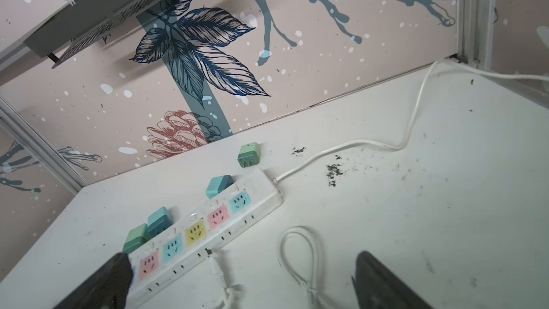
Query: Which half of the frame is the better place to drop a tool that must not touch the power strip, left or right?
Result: right
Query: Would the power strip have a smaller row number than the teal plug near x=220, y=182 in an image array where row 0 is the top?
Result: no
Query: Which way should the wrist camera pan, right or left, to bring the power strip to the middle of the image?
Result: left
